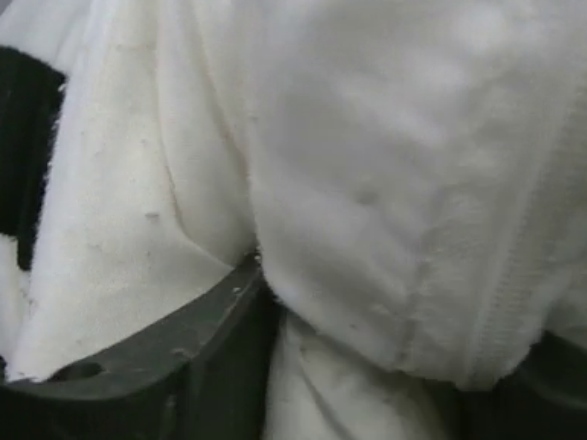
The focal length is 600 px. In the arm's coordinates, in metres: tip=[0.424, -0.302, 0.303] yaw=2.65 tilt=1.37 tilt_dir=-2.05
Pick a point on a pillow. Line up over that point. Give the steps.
Pillow: at (462, 54)
Spot straight below the gripper: (352, 270)
Gap right in the image ~ 0.021 m
Gap up in the image ~ -0.006 m (as if seen from straight overhead; perspective puts the point's pixel above the landing spot)
Image right, in the arm's axes = (cos(yaw), sin(yaw)) = (cos(2.65), sin(2.65)) = (-0.882, 0.472)
Image up, in the arm's axes = (-sin(yaw), cos(yaw)) = (-0.472, -0.882)
Move = gap right * image right + gap up * image up = 0.021 * (-0.882, 0.472) + (-0.006) * (-0.472, -0.882) = (-0.016, 0.015) m
Goal = tip + move = (0.424, -0.302) + (-0.016, 0.015) = (0.408, -0.287) m
Length of the move = sqrt((-0.016)**2 + 0.015**2) = 0.022 m
Lined up before the move (within 0.02 m)? 0.022 >= 0.02, so no
